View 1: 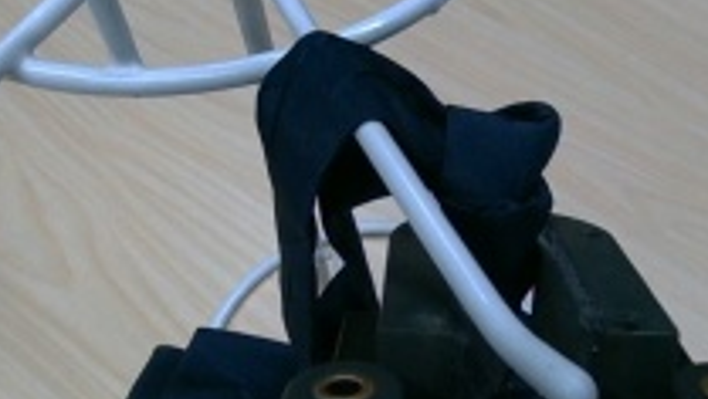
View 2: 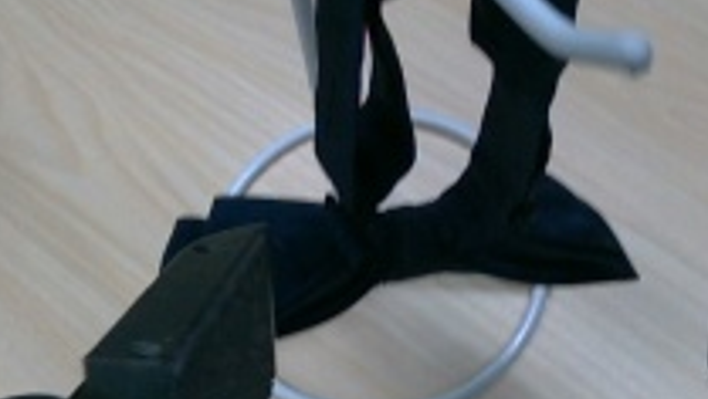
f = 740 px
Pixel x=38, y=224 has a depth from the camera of 13 in.
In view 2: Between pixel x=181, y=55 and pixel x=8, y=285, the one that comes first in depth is pixel x=8, y=285.
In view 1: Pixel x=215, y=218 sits 13 in from the camera.
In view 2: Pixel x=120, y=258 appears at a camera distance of 12 in.
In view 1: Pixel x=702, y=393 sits 3 in from the camera.
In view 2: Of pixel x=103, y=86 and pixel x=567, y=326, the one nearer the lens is pixel x=567, y=326.
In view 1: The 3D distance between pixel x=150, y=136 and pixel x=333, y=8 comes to 5 in.
